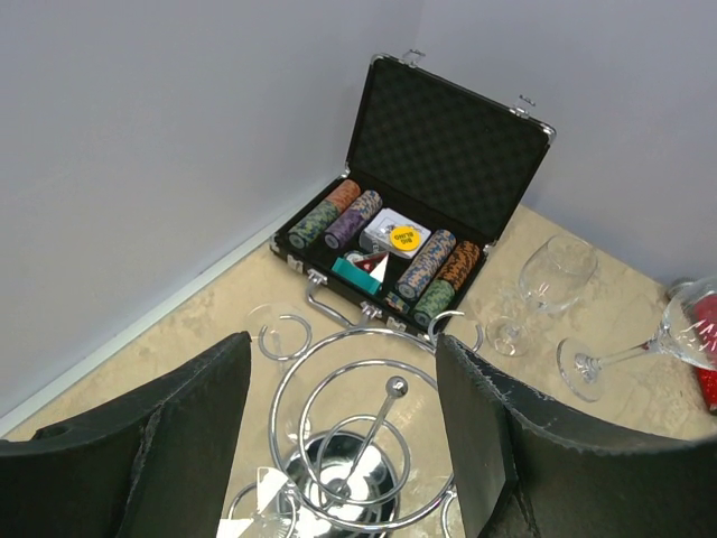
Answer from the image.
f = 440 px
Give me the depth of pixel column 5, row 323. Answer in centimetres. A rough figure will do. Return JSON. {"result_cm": 46}
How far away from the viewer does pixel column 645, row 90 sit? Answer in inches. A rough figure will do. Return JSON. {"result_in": 25}
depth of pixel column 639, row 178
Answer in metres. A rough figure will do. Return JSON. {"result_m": 0.72}
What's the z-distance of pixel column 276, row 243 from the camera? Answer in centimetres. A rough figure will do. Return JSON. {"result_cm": 67}
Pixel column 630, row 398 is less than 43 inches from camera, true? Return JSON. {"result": true}
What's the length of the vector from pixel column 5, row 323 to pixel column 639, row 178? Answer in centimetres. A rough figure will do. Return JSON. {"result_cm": 90}
